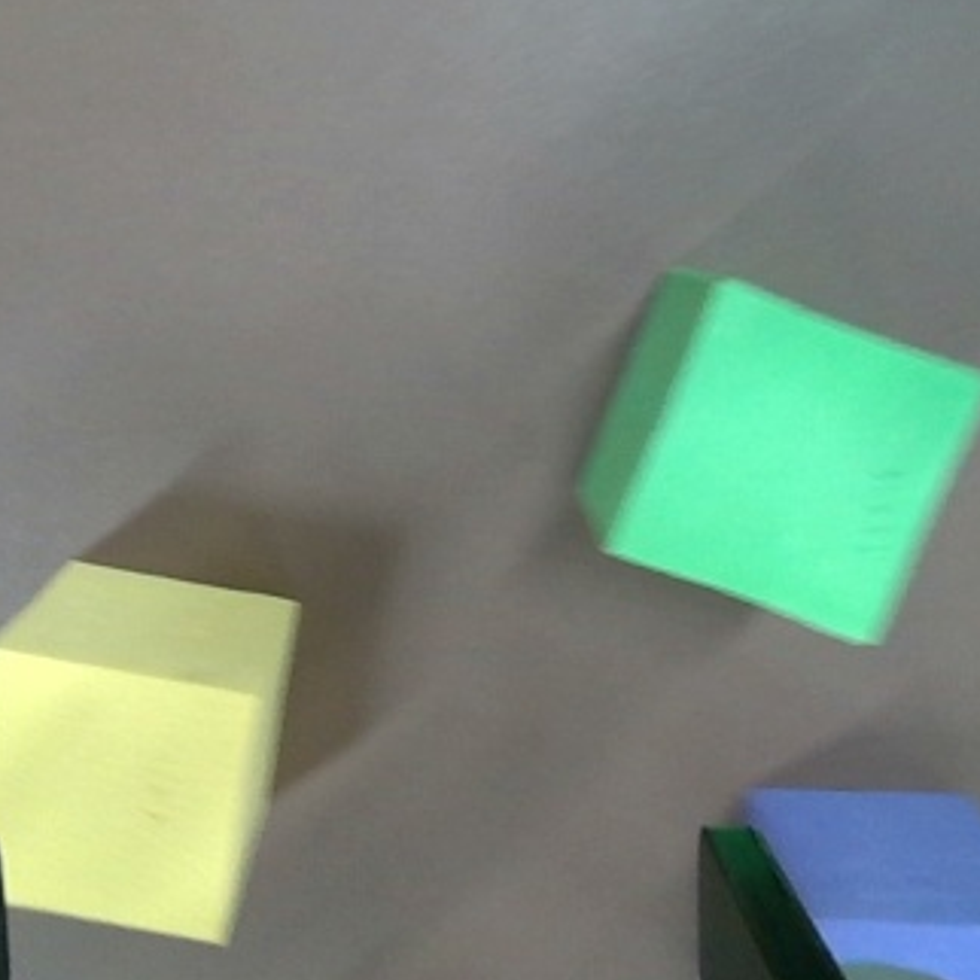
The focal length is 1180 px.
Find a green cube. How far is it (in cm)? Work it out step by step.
Location: (789, 451)
Edges: (725, 596), (830, 317)
Size in the image = sqrt((830 - 725)^2 + (596 - 317)^2) = 298 px
Physical size: about 6.1 cm
Depth = focal length * physical size / size in the image = 1180 * 6.1 / 298 = 24.2 cm
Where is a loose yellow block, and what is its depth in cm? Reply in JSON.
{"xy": [135, 741], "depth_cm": 25.2}
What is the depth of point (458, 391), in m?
0.300
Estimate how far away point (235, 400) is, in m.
0.302
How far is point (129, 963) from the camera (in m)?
0.331
